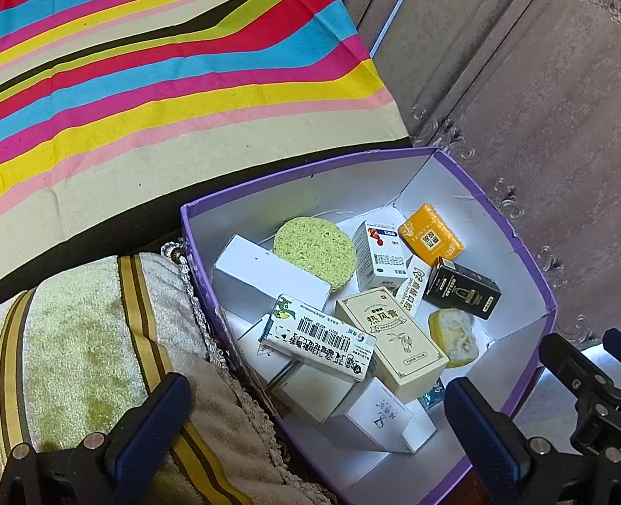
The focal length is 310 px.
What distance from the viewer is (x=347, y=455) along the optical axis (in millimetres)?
228

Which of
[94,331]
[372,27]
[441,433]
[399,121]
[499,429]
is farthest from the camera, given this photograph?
[372,27]

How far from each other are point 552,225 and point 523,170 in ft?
0.586

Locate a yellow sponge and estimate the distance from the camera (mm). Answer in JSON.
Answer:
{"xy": [453, 337], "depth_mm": 295}

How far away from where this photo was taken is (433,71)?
791mm

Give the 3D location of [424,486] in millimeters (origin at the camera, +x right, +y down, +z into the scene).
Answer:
(75, 151, 147)

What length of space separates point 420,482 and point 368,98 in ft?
1.332

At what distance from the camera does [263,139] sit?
0.249m

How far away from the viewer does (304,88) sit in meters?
0.324

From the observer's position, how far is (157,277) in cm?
15.3

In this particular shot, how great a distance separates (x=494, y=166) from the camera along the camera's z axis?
0.788 meters

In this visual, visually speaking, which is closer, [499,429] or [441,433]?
[499,429]

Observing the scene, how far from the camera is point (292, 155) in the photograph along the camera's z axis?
0.248 m

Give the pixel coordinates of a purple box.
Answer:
(544, 337)

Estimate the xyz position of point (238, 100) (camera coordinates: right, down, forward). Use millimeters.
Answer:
(-71, -152, 273)

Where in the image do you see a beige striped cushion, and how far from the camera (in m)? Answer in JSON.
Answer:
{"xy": [72, 367], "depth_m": 0.078}

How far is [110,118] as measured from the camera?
216 millimetres

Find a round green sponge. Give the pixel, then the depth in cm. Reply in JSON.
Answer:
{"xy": [314, 250], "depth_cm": 27.8}

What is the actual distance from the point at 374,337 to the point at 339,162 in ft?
0.482

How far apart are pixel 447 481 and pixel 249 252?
0.216m

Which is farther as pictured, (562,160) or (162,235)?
(562,160)

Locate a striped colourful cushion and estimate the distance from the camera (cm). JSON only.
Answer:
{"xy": [122, 92], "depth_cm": 24.1}
